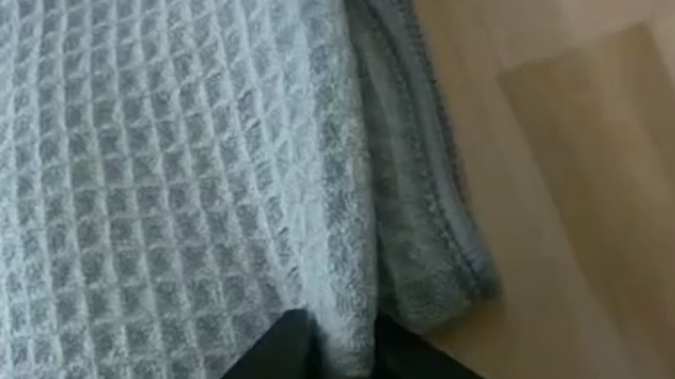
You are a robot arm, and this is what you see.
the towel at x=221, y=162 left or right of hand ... left
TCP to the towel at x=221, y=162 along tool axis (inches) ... 1.2
